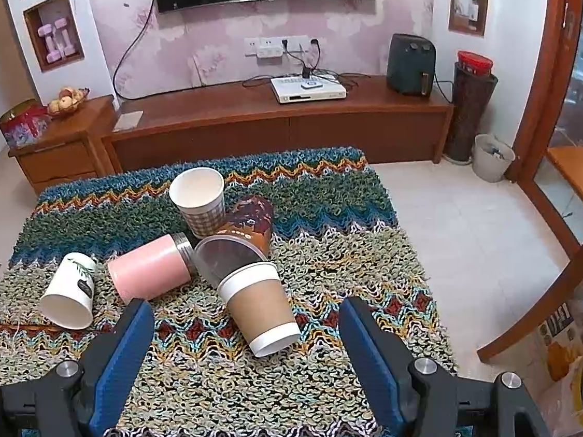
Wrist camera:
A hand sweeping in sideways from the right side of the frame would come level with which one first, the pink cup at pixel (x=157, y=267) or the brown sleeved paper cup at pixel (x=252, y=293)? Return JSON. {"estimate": "the brown sleeved paper cup"}
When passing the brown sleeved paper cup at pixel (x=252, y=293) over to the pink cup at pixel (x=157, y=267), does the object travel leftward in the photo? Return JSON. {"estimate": "yes"}
